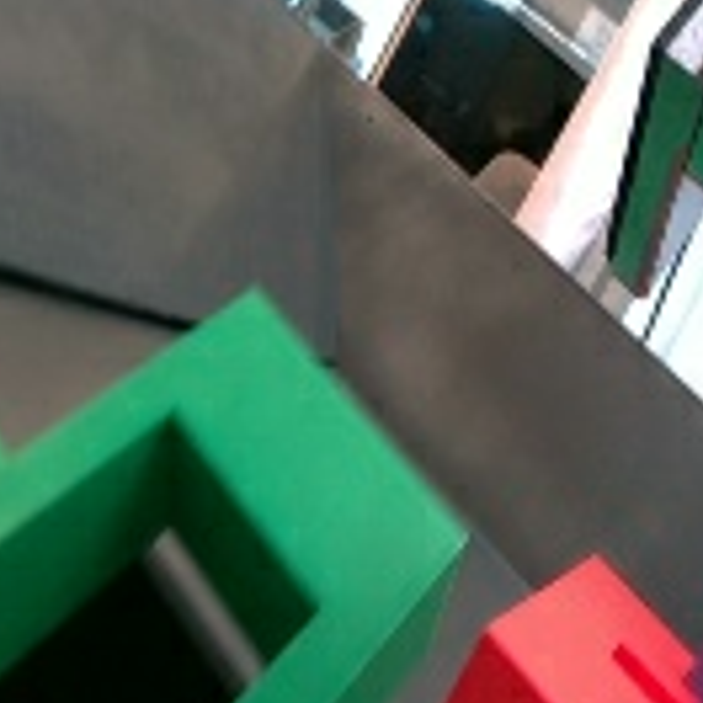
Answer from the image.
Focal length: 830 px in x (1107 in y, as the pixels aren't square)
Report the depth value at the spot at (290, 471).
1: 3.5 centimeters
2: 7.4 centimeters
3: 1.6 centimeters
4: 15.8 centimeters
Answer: 4
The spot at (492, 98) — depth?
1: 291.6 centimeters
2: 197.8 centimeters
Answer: 1
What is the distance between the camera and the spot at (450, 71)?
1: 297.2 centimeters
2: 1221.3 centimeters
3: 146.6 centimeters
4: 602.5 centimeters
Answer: 1
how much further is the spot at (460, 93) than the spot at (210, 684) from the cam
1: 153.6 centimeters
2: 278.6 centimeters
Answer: 2
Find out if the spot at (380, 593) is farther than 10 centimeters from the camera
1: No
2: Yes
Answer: 2
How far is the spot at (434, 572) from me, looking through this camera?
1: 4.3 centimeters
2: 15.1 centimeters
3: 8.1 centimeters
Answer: 2
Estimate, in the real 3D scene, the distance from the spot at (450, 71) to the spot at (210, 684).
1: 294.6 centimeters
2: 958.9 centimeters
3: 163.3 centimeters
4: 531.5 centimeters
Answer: 1
